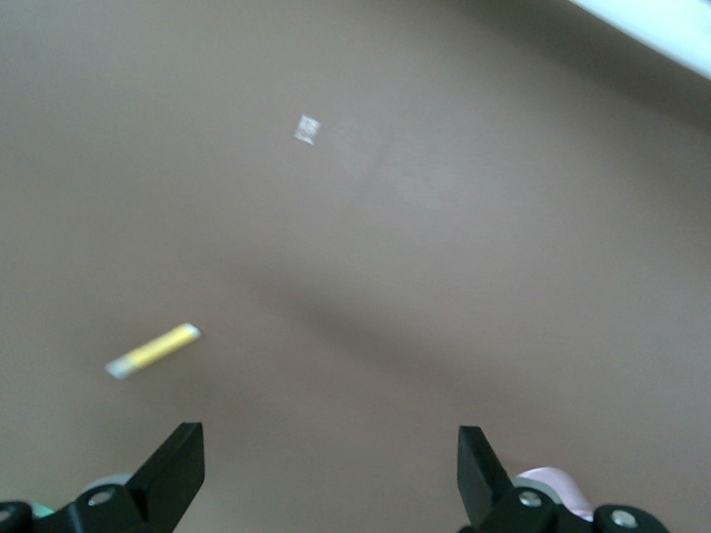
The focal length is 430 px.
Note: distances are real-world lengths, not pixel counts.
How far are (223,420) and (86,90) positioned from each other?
1.534ft

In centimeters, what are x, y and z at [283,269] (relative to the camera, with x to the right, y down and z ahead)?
(-9.7, -0.3, 55.5)

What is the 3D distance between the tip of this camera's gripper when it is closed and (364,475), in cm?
46.3

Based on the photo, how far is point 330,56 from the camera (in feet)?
1.713

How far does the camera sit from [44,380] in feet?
1.957

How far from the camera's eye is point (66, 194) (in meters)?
0.565

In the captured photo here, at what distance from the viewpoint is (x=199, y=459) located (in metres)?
0.151

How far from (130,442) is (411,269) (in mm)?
458

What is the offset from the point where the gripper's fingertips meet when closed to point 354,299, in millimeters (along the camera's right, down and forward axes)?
(5, -27, 387)

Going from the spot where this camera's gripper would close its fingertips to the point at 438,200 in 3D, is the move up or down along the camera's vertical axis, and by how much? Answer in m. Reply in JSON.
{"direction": "up", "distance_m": 0.150}

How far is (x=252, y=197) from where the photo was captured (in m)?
0.548

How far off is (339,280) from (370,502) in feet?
1.002

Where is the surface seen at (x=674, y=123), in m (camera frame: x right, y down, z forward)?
(0.370, -0.173, 0.500)

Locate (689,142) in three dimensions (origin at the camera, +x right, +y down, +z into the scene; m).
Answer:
(0.388, -0.151, 0.501)

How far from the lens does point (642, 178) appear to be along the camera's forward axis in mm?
510

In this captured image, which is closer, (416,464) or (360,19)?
(360,19)

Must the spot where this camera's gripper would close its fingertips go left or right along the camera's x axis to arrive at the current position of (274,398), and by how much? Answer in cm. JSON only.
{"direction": "left", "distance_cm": 10.2}

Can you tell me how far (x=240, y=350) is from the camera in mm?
570

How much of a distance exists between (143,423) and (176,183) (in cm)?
33.2

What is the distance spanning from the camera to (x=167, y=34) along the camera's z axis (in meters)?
0.534

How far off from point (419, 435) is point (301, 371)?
0.176 m

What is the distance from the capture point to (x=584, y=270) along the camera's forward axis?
0.527 meters

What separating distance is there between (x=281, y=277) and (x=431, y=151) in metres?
0.245

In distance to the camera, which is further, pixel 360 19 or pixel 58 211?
pixel 58 211

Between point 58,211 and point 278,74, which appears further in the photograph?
point 58,211
